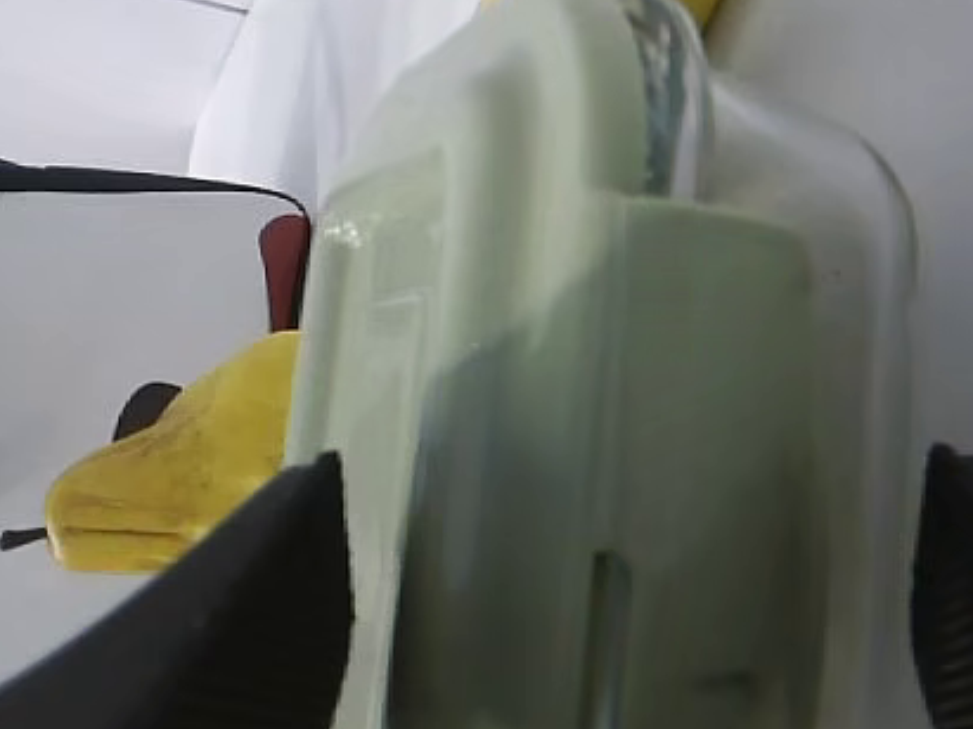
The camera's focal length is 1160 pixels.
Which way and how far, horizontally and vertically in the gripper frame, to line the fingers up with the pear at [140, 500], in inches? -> 4.5 inches to the left; 3.6 inches down
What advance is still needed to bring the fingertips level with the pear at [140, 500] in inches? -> about 5.5 inches
